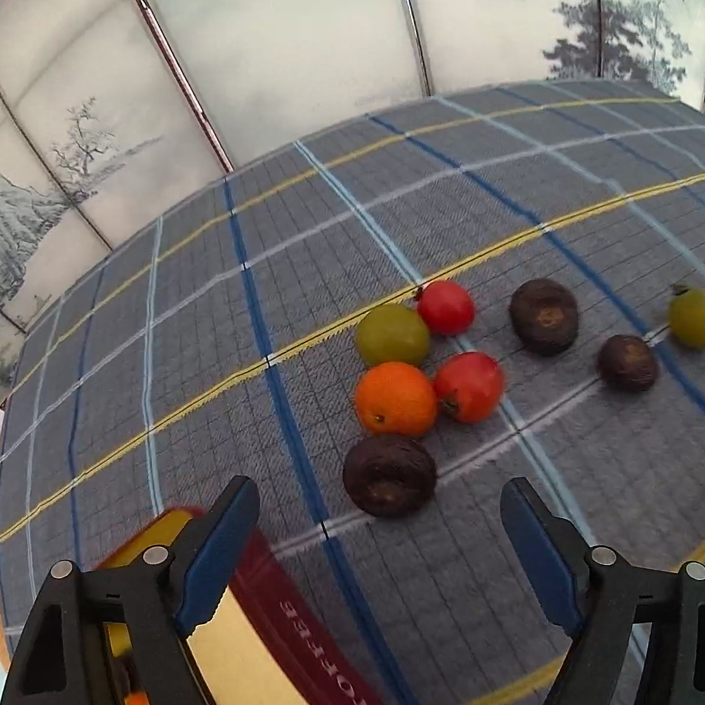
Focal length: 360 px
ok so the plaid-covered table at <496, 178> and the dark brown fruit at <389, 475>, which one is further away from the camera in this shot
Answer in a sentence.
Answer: Between the plaid-covered table at <496, 178> and the dark brown fruit at <389, 475>, the more distant from the lens is the plaid-covered table.
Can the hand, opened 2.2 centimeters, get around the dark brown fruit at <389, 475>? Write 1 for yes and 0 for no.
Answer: 0
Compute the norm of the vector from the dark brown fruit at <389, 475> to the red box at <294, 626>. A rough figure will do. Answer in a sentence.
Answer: The distance from the dark brown fruit at <389, 475> to the red box at <294, 626> is 8 centimeters.
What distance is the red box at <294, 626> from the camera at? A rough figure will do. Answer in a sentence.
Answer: The range from the camera to the red box at <294, 626> is 12 centimeters.
